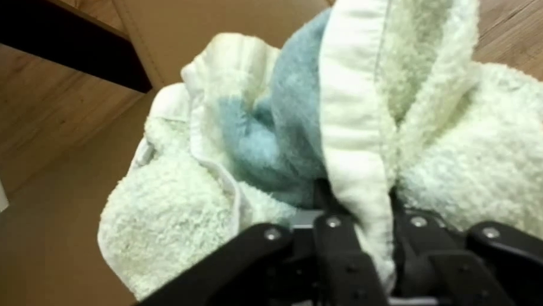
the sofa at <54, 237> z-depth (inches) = 21.1
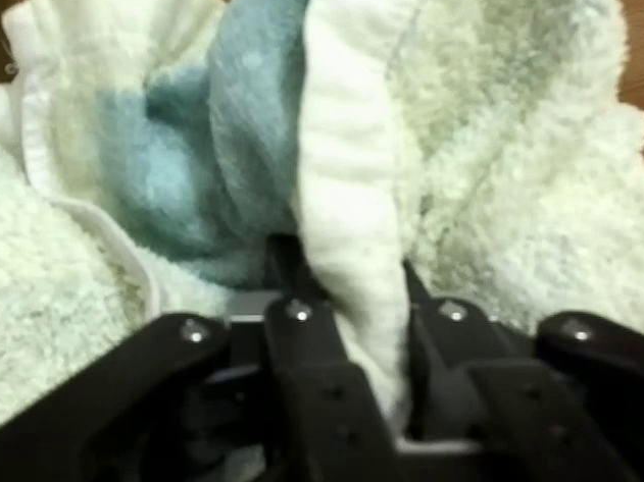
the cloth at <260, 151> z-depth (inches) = 5.8
